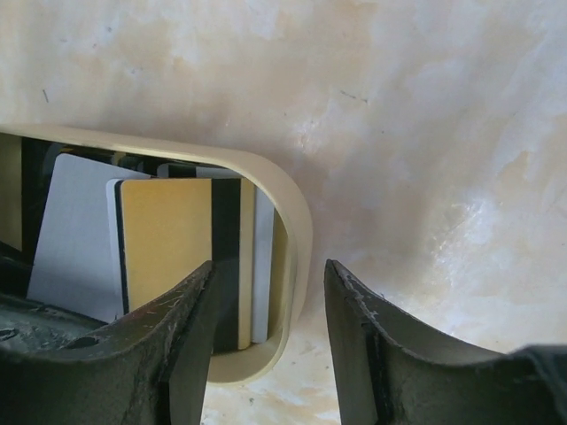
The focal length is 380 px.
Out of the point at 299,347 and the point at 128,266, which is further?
the point at 299,347

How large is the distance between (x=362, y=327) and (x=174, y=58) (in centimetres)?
15.9

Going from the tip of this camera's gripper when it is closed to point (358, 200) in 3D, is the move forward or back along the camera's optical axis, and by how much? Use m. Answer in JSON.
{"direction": "forward", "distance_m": 0.028}

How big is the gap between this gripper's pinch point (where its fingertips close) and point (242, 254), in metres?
0.03

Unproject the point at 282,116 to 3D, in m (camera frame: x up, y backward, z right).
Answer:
(0.044, -0.178, -0.001)

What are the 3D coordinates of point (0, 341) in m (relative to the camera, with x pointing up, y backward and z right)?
(-0.048, -0.141, -0.106)

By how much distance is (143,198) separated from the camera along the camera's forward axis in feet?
0.52

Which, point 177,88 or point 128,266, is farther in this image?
point 177,88

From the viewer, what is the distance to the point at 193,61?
18.4cm

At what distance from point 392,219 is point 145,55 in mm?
144

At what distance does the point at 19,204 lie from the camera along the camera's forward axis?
226mm

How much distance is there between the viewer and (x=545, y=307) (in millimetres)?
164

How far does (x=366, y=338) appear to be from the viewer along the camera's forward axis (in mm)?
81

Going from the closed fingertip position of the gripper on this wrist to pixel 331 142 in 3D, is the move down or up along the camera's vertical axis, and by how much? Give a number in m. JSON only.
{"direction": "up", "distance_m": 0.053}

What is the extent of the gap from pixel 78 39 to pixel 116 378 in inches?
8.00

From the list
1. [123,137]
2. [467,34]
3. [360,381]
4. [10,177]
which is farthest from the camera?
[10,177]

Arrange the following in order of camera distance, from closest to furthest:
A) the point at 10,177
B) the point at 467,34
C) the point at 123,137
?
the point at 467,34 < the point at 123,137 < the point at 10,177

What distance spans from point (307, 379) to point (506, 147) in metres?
0.15

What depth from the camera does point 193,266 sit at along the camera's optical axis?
0.556 feet

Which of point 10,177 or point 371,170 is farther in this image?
point 10,177

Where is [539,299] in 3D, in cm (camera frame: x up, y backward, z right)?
(-3.8, -16.4, 11.1)

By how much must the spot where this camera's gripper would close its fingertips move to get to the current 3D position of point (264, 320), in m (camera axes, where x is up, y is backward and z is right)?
(-0.030, -0.033, -0.005)

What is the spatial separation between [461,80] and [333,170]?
0.209 ft

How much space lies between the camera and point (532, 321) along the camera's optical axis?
167 millimetres

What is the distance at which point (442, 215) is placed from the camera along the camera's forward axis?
0.17m

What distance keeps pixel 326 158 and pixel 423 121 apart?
4.4 centimetres

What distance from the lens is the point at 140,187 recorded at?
15.6 centimetres
